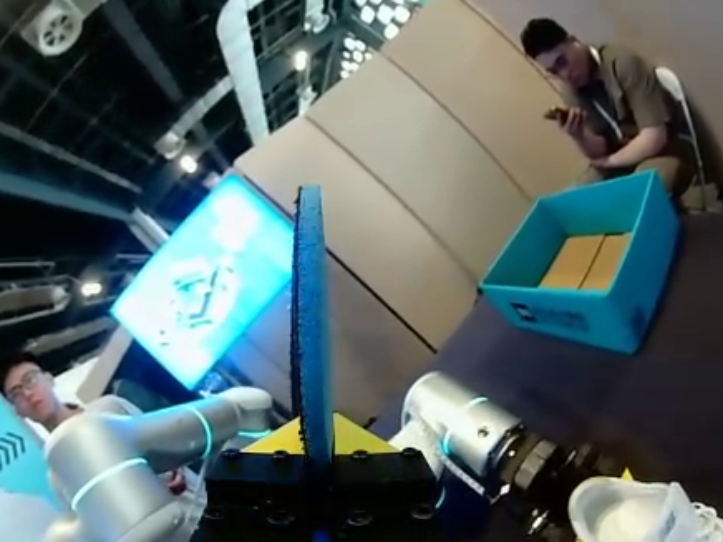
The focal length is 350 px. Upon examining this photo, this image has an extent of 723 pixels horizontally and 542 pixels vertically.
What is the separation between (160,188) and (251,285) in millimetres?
5242

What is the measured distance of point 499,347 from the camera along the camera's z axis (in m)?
0.756

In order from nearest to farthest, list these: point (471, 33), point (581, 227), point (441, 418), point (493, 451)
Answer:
point (493, 451) → point (441, 418) → point (581, 227) → point (471, 33)

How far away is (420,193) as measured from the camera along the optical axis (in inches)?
91.42

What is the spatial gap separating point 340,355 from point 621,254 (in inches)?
67.44

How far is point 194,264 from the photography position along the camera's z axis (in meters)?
1.680

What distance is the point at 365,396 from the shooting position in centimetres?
214.8

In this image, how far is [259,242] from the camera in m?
1.786

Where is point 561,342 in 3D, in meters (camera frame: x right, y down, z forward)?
(0.398, 0.133, 0.599)

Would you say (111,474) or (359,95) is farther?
(359,95)

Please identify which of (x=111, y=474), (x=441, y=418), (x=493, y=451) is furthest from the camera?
(x=441, y=418)

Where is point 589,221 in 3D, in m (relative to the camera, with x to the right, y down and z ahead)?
(0.543, -0.122, 0.695)

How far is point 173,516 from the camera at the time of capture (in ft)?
0.894

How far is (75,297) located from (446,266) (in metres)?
6.432

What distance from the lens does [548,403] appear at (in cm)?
51.7

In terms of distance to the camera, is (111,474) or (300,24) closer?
(111,474)

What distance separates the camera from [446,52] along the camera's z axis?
7.203 ft

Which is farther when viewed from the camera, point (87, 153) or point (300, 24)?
point (300, 24)

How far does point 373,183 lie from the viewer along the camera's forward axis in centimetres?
224.3

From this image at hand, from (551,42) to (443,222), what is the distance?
154.0 cm

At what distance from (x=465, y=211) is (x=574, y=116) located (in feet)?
4.790

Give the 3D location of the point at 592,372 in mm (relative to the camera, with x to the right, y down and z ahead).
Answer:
(398, 162, 480)

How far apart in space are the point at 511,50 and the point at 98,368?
393.8 cm
